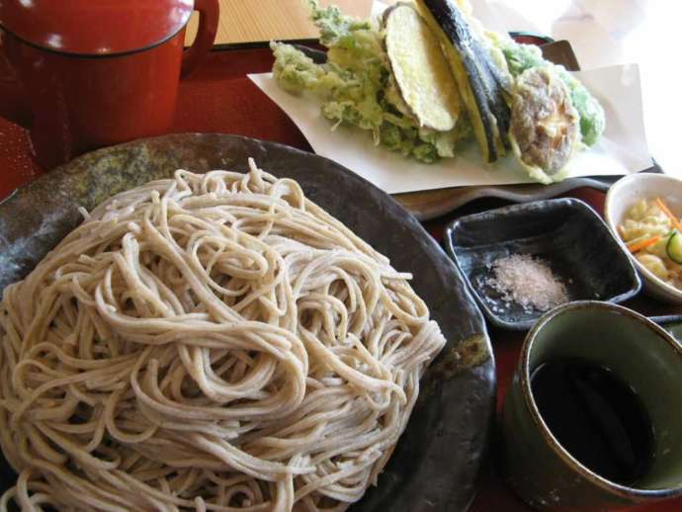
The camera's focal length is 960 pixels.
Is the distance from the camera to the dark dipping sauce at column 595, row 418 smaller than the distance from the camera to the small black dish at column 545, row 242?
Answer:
Yes.
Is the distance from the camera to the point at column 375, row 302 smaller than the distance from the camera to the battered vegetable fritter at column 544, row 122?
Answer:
Yes.
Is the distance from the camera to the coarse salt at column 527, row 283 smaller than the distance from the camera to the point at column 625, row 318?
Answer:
No.
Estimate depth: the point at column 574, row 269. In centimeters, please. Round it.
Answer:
48 centimeters.
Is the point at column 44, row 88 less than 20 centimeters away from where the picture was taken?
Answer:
No.
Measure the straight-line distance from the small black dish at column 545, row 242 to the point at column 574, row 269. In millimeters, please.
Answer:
21 millimeters.
